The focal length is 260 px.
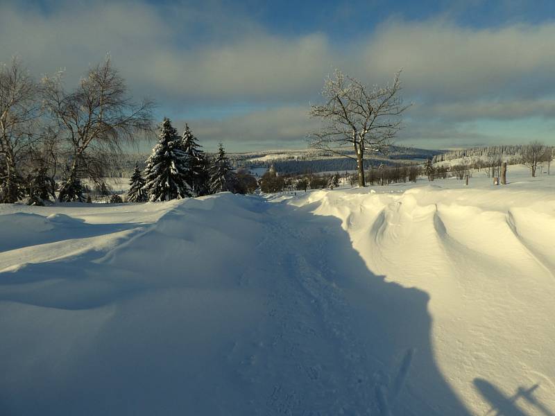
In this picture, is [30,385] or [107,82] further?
[107,82]

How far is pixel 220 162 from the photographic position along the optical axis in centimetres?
3597

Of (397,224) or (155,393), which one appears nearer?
(155,393)

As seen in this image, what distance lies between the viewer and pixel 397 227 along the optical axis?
634 cm

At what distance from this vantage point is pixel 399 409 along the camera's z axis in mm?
2500

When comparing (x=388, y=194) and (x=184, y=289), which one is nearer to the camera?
(x=184, y=289)

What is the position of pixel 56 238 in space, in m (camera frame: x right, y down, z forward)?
(-4.37, 0.60, 5.09)

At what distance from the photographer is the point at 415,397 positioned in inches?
103

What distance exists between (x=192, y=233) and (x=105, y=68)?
1294 cm

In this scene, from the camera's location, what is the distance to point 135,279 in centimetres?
359

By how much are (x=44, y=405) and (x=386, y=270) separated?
499cm

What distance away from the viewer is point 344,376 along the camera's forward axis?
2.92 metres

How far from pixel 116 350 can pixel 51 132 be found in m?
14.2

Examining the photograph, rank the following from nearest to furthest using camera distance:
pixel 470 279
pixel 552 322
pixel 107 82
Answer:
pixel 552 322 < pixel 470 279 < pixel 107 82

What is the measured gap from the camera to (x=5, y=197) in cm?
1217

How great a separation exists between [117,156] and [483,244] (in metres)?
16.6

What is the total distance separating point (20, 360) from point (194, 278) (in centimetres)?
250

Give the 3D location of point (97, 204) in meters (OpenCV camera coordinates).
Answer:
(-8.52, -0.15, 12.19)

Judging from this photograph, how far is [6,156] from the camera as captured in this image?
11484 mm

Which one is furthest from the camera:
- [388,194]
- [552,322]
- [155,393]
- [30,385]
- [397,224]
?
[388,194]

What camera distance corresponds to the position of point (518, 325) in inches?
116

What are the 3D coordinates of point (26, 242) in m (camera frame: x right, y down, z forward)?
(-4.74, 0.65, 4.87)

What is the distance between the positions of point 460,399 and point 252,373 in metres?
2.10
